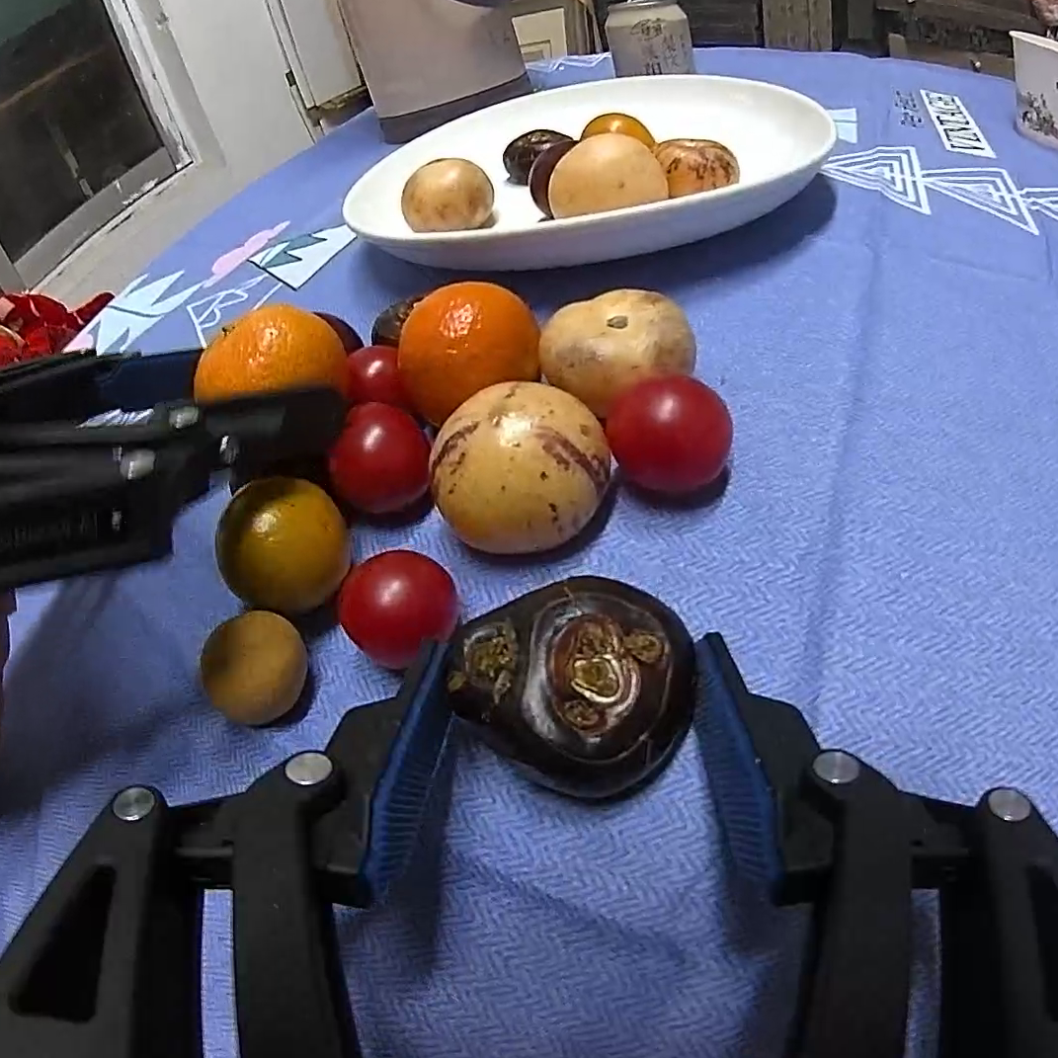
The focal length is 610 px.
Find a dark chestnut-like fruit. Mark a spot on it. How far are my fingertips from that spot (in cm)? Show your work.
Where the fingertips would meet: pixel (573, 670), depth ~ 12.9 cm
Dark chestnut-like fruit: pixel (575, 680), depth ~ 10.5 cm
Ahead = object depth - fingertip depth = 10.5 - 12.9 = -2.4 cm
Right of the fingertips ~ 0.0 cm
Down from the fingertips ~ -0.5 cm
Straight-line distance = sqrt(ahead**2 + right**2 + down**2) = sqrt((-2.4)**2 + 0.0**2 + (-0.5)**2) = 2.5 cm
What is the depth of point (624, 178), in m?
0.201
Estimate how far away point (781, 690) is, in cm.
11.7
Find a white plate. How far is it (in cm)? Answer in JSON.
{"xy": [777, 131], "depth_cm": 27.5}
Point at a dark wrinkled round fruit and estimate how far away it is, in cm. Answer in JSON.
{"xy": [515, 162], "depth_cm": 28.9}
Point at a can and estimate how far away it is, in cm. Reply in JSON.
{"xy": [646, 33], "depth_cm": 34.8}
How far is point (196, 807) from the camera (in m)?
0.067
